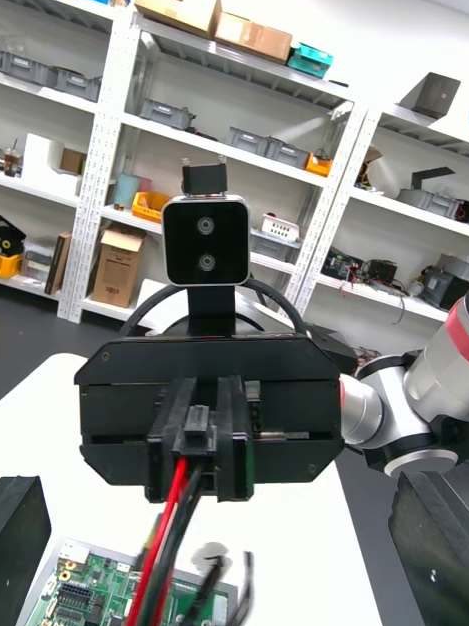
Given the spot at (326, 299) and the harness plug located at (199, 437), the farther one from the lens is the spot at (326, 299).
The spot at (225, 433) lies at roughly 0.12 m from the camera.
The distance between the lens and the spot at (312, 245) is 2.41 m.
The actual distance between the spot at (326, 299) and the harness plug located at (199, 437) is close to 2.83 m.
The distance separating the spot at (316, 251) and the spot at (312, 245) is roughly 0.04 m.
